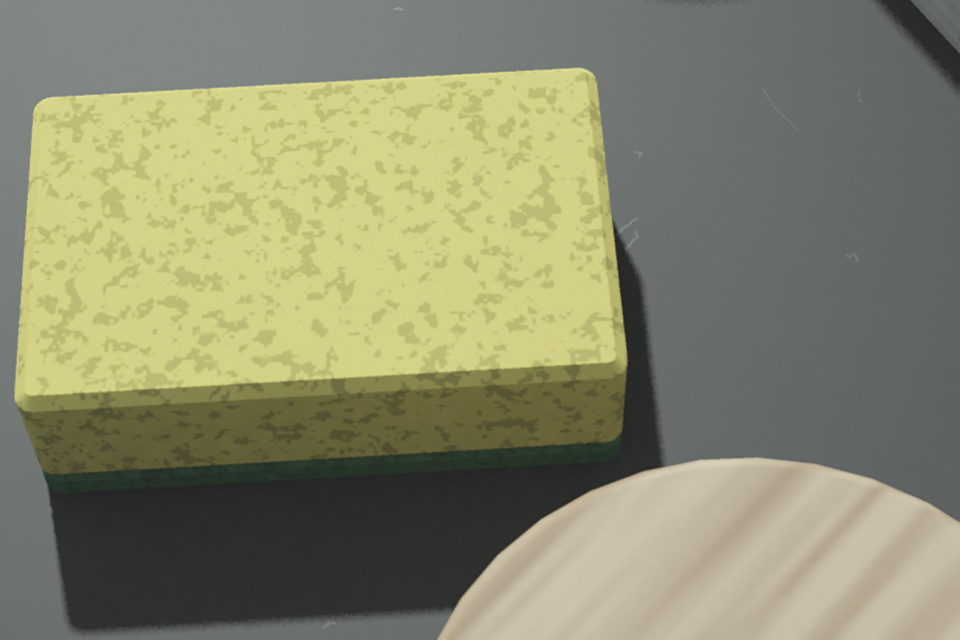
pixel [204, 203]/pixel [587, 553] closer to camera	Pixel [587, 553].
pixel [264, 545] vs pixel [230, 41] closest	Pixel [264, 545].
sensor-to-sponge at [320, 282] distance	15.0 inches.
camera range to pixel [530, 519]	15.3 inches.
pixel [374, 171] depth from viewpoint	15.5 inches.
